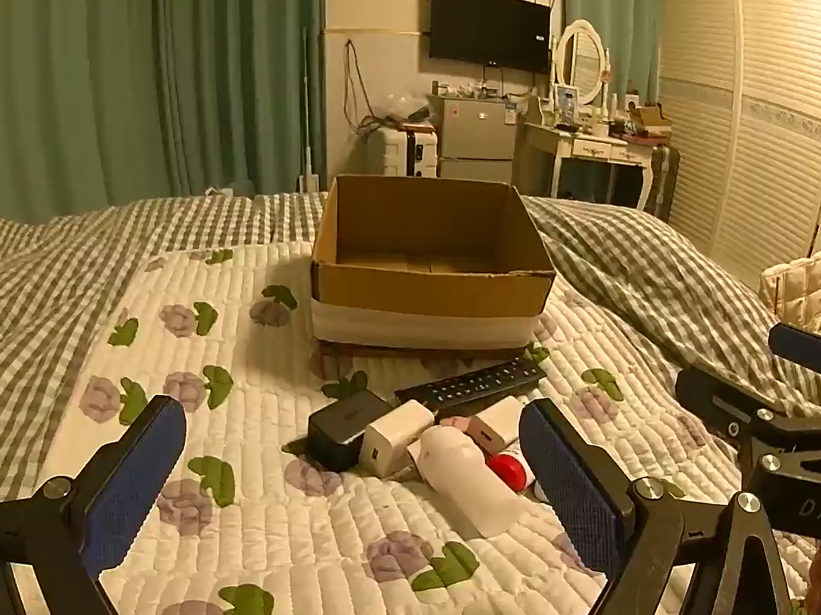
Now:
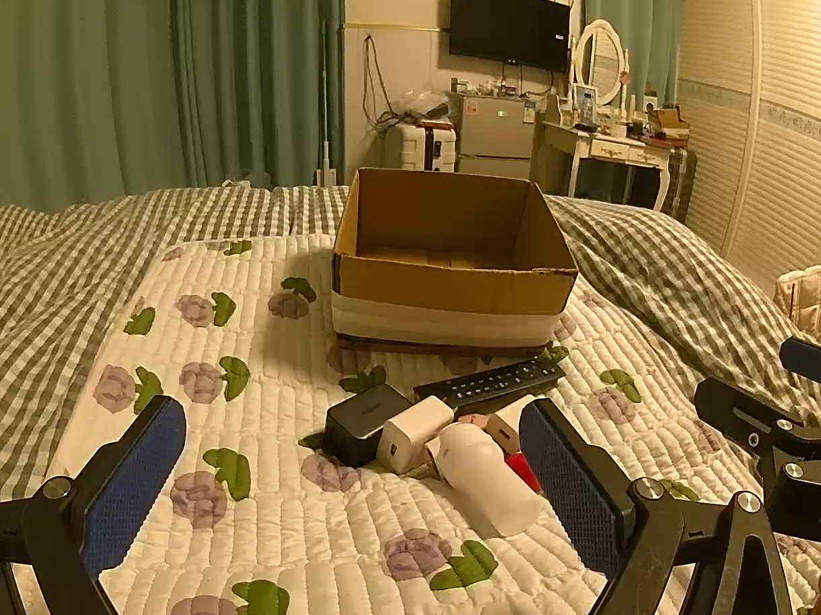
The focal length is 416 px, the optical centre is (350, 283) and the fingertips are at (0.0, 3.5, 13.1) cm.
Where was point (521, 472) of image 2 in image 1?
[502, 473]
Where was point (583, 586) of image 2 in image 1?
[565, 584]
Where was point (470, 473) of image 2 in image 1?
[451, 475]
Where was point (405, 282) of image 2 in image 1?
[384, 288]
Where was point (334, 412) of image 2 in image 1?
[316, 418]
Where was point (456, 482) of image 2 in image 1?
[437, 484]
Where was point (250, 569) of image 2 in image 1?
[236, 574]
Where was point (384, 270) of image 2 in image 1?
[363, 277]
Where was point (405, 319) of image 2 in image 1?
[385, 325]
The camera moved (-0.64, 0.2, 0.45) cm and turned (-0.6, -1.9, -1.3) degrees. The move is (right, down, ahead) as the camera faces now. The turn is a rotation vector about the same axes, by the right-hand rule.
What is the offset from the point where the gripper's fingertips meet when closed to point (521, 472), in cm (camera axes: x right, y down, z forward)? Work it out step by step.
Match in image 1: (502, 473)
Lens distortion: too large to triangulate
Estimated depth: about 25.5 cm
Right of the camera: about 12.2 cm
Down from the camera: about 13.4 cm
Offset = (right, down, depth) - fingertips = (12.2, 13.4, 25.5) - (0.0, 3.5, 13.1) = (12.2, 9.9, 12.4) cm
Would closing now pinch that exact spot? no
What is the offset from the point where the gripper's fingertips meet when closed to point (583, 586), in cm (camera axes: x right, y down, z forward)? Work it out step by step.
Match in image 1: (565, 584)
Lens distortion: too large to triangulate
Estimated depth: about 14.5 cm
Right of the camera: about 12.0 cm
Down from the camera: about 15.6 cm
Offset = (right, down, depth) - fingertips = (12.0, 15.6, 14.5) - (0.0, 3.5, 13.1) = (12.0, 12.1, 1.4) cm
Would closing now pinch that exact spot? no
